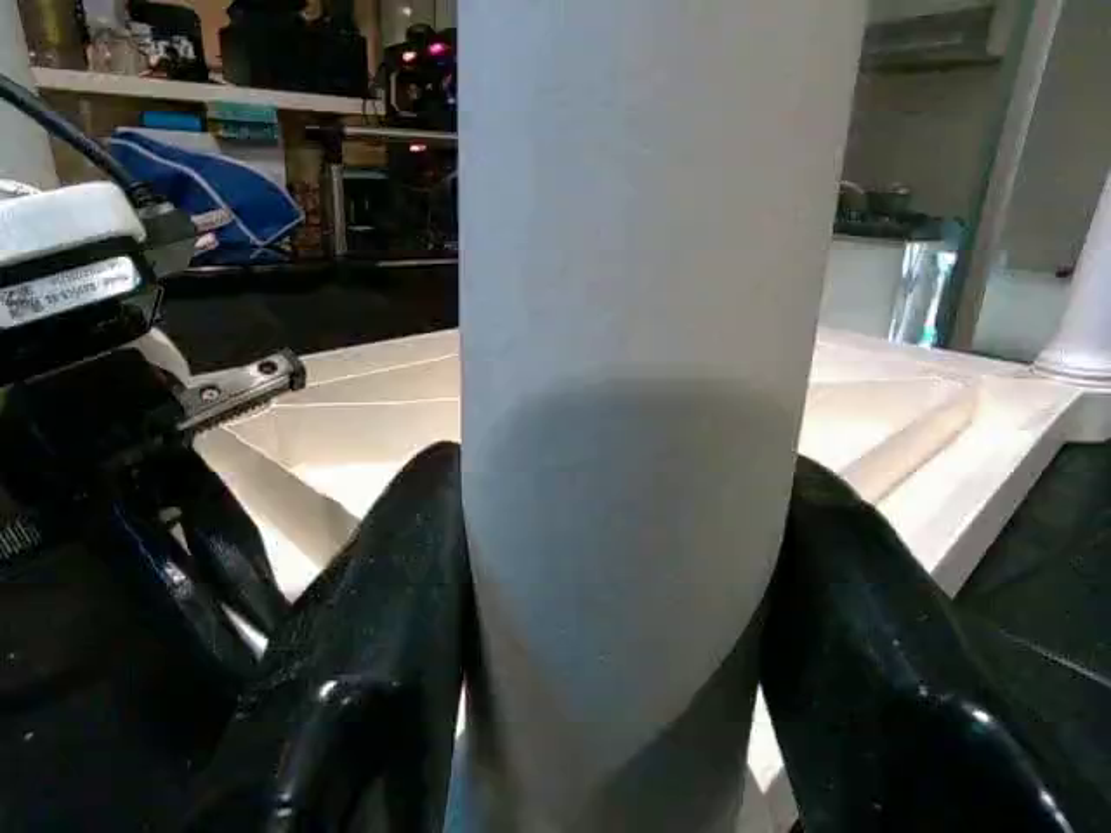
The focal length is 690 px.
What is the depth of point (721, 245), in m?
0.053
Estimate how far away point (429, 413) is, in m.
0.406
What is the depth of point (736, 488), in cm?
6.0
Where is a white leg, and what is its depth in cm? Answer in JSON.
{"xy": [653, 143], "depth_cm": 5.1}
